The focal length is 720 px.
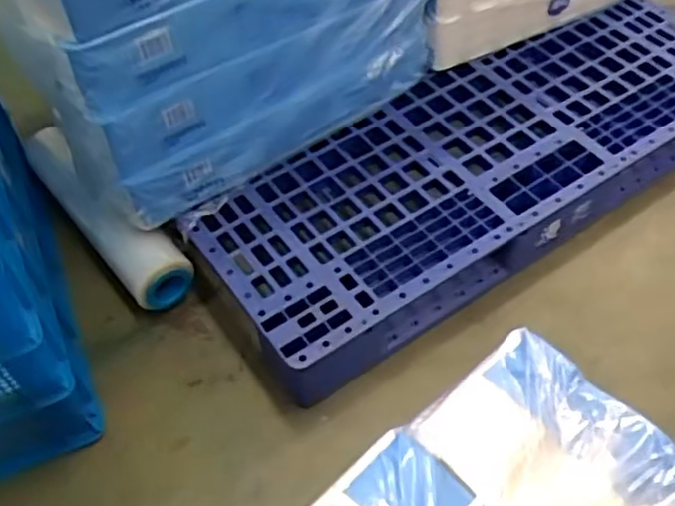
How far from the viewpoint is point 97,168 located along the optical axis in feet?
4.428

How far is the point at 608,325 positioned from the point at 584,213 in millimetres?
244

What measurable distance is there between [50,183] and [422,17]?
90.7cm

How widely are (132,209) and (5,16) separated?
38.3cm

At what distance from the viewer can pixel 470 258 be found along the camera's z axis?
52.82 inches

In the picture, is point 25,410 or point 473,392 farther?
point 25,410

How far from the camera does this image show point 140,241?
4.602 feet

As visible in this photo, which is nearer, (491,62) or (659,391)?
(659,391)

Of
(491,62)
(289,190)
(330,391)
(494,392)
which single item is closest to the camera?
(494,392)

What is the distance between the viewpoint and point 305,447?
123.1cm

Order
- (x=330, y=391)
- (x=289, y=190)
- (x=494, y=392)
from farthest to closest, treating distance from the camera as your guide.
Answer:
(x=289, y=190), (x=330, y=391), (x=494, y=392)

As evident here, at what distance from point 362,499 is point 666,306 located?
3.684ft

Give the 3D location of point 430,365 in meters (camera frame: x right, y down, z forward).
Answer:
(0.166, 0.201, 1.289)

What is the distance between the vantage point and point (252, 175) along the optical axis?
146.2 centimetres

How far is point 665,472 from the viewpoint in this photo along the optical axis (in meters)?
0.474

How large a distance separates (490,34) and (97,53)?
0.941 meters

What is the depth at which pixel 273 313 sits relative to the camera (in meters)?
1.271

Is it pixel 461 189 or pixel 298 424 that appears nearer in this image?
pixel 298 424

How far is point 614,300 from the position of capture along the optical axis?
4.607ft

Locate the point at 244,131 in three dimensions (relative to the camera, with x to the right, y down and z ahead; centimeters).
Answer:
(-18.0, -23.6, 140.4)

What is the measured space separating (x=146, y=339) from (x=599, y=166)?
0.991 m

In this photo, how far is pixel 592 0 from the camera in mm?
1813

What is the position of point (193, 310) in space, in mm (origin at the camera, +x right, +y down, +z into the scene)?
(-292, 117, 1469)
